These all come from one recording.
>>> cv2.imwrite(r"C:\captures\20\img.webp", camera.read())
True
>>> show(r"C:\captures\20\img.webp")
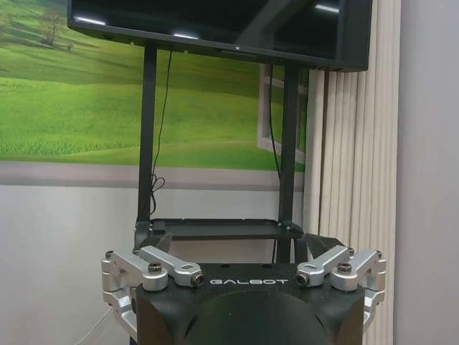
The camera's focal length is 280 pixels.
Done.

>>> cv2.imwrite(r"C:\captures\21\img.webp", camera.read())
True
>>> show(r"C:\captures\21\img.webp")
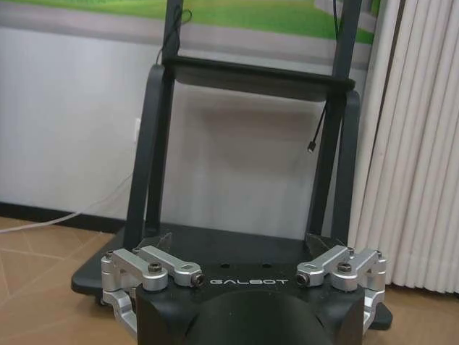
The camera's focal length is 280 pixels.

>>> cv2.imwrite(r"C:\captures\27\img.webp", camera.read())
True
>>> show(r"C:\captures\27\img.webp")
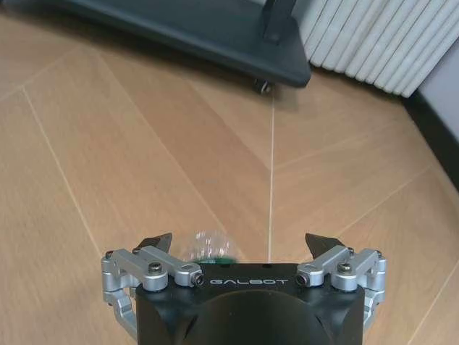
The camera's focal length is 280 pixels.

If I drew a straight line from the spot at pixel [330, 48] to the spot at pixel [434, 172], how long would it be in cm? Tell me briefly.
Straight line: 40.7 cm.
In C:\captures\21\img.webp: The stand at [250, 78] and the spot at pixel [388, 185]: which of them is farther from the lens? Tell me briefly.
The spot at pixel [388, 185] is further.
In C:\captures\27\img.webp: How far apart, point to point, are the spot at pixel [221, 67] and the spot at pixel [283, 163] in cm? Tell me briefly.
Straight line: 30.6 cm.
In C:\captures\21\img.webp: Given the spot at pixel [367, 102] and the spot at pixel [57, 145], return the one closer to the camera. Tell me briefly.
The spot at pixel [367, 102] is closer.
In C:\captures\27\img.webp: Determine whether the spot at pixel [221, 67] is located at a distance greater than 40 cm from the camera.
Yes.
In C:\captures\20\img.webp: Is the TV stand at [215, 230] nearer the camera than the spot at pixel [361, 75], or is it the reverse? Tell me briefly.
Should be the TV stand at [215, 230].
